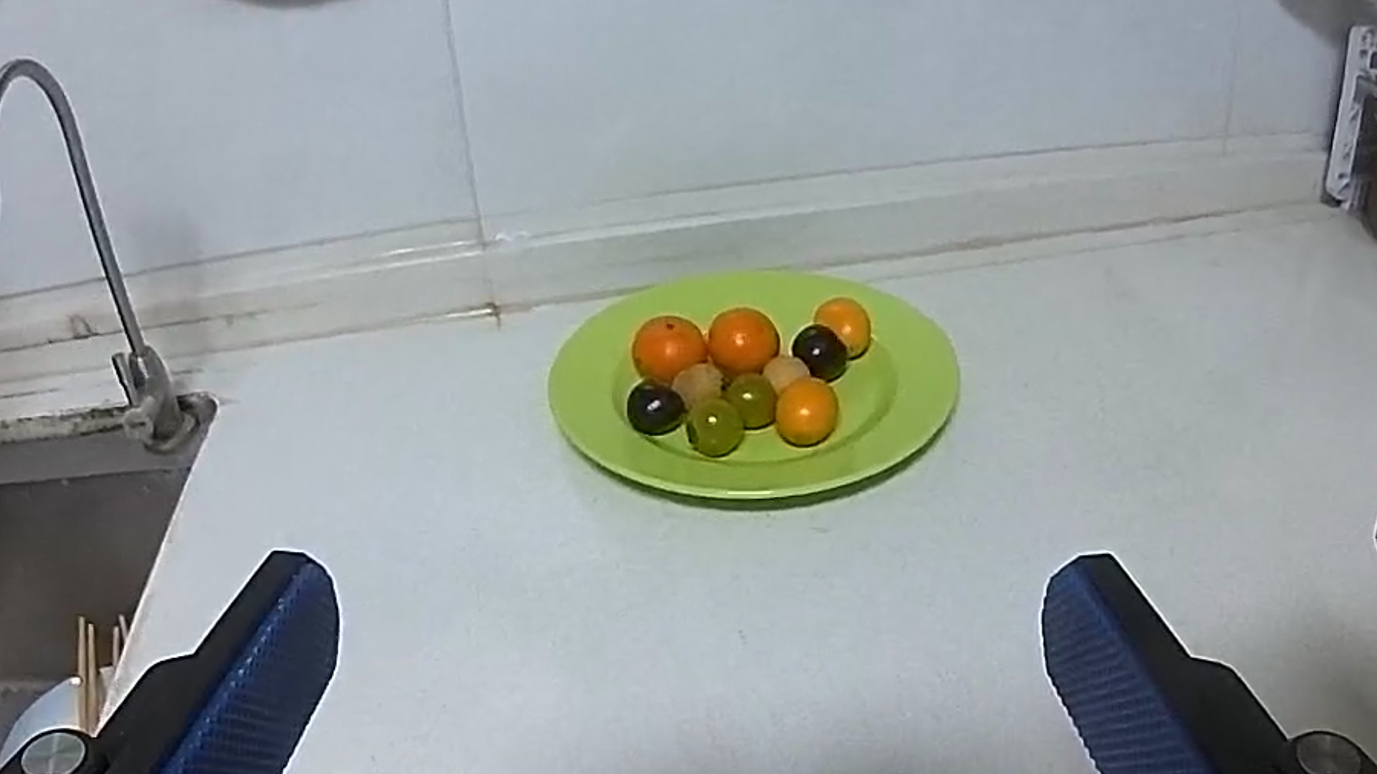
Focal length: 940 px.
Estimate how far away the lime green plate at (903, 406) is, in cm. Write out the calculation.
Physical span: about 21.1 cm
Edges: (546, 387), (958, 387)
Span in pixels = 958 - 546 = 412 px
Depth = focal length * physical span / span in pixels = 940 * 21.1 / 412 = 48.1 cm
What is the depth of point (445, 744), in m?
0.309
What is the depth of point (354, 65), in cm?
52.8
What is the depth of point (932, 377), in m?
0.475
